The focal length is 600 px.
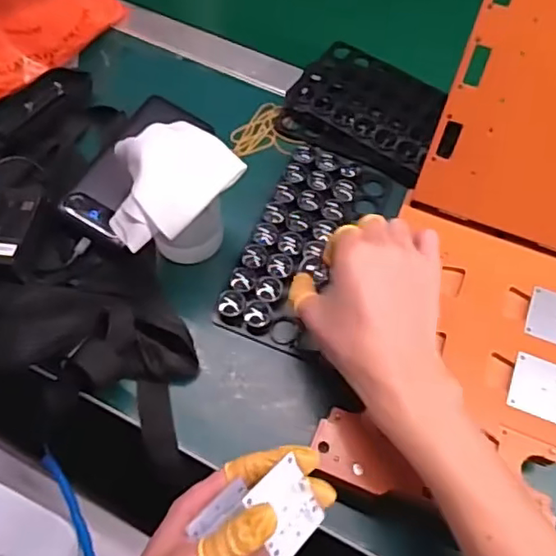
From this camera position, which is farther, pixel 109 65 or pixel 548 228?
pixel 109 65

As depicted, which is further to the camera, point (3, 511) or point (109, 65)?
point (109, 65)

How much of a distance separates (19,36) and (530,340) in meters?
0.527

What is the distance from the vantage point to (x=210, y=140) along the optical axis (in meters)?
0.442

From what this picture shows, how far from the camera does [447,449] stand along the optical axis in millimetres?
359

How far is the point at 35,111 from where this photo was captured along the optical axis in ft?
1.891

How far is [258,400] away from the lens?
485 mm

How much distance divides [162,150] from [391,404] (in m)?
0.238

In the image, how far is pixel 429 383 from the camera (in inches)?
14.57

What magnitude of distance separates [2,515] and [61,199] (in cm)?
26.5

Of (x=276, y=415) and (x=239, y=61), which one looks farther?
(x=239, y=61)

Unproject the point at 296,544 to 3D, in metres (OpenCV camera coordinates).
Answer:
(0.011, 0.153, 0.354)

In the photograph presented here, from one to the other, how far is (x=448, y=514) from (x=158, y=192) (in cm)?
28.1

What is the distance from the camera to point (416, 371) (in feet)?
1.220

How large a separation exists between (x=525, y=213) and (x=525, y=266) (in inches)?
1.71

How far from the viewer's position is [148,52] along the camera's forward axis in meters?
0.635

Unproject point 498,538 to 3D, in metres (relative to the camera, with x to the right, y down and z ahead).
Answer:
(0.124, 0.146, 0.344)

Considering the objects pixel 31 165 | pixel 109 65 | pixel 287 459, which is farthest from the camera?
pixel 109 65

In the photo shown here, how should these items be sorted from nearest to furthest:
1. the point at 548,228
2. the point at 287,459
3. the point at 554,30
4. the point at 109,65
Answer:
the point at 287,459
the point at 554,30
the point at 548,228
the point at 109,65

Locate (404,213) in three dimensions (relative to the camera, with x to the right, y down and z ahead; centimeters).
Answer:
(10.7, -5.4, 50.8)

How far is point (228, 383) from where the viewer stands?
0.487 meters

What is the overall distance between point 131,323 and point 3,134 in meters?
0.240

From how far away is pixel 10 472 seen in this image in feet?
2.095
